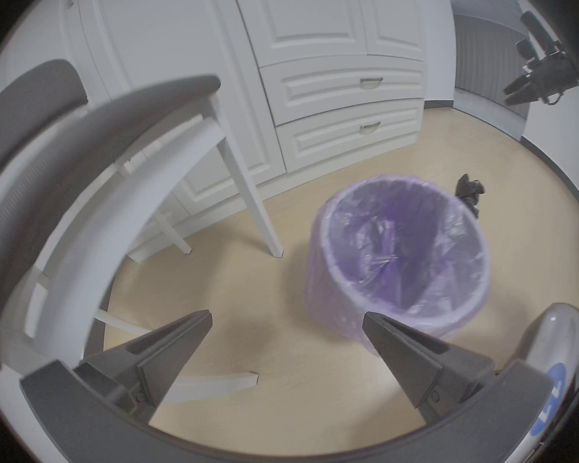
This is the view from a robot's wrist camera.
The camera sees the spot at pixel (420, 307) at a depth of 0.13 meters.
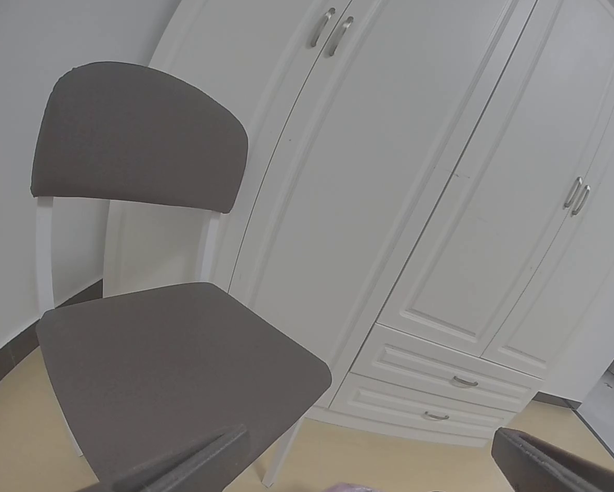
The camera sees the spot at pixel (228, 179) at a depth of 0.56 meters.
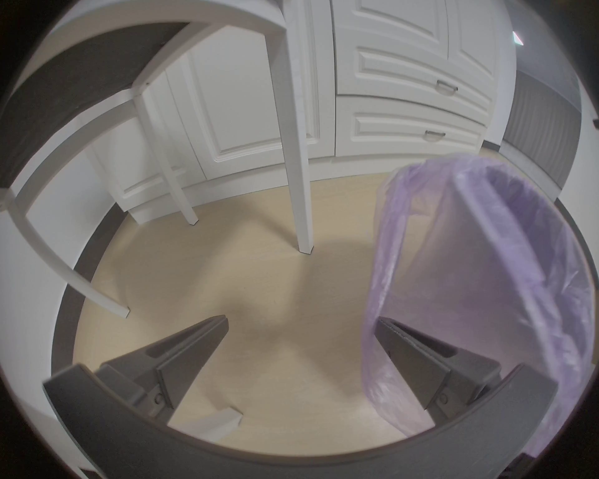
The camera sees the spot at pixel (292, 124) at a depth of 0.16 meters.
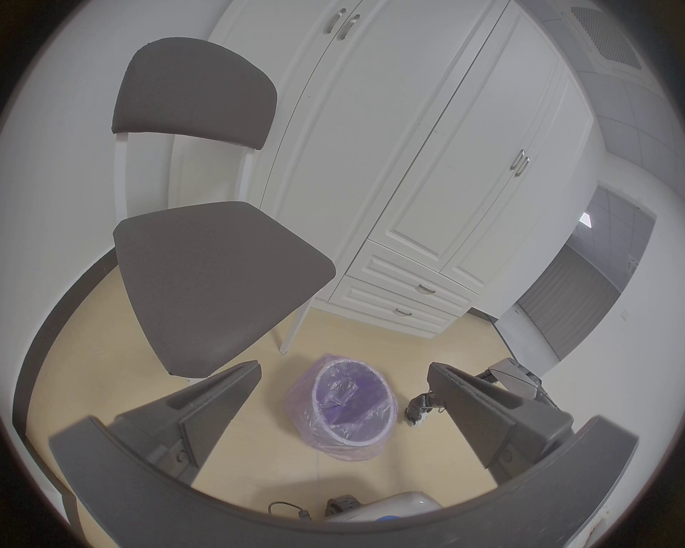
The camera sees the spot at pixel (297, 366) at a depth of 0.64 meters.
